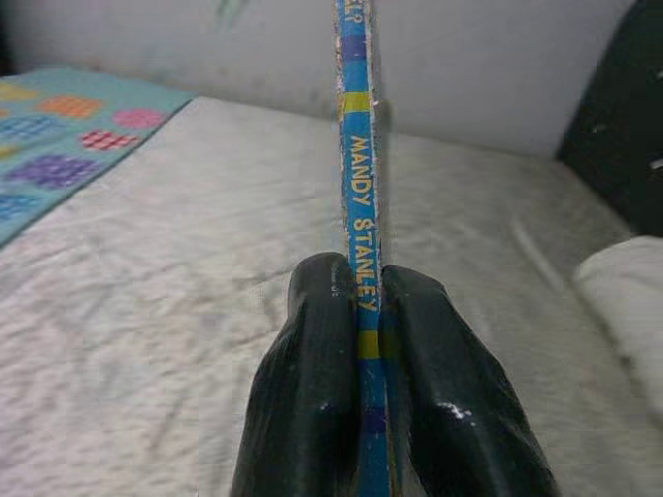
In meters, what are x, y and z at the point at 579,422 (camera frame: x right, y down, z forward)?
(0.332, 0.238, 0.571)

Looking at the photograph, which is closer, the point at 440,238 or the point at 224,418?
the point at 224,418

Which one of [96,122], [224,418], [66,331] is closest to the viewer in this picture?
[224,418]

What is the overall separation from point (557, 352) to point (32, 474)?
2.330ft

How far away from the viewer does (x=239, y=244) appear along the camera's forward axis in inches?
30.00

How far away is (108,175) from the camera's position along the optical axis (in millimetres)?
882

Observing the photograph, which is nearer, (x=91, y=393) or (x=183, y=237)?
(x=91, y=393)

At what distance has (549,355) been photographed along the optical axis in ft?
2.202

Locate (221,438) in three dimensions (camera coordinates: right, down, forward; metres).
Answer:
(-0.127, 0.210, 0.461)

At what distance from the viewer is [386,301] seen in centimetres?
8.3

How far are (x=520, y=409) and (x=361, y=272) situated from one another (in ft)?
0.135

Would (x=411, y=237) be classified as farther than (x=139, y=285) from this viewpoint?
Yes

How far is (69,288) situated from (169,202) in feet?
0.916

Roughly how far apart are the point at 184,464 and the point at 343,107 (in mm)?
450

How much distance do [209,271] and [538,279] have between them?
2.079ft

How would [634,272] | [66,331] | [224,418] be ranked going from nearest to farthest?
1. [224,418]
2. [66,331]
3. [634,272]

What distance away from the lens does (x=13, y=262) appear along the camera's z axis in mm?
632

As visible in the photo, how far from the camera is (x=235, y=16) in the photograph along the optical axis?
130.1cm

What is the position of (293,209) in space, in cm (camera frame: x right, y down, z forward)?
(-8.9, -8.2, 89.1)

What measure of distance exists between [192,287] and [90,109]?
2.571 ft

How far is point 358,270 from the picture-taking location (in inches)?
3.64

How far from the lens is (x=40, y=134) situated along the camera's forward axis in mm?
967

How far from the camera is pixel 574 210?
114.1 centimetres
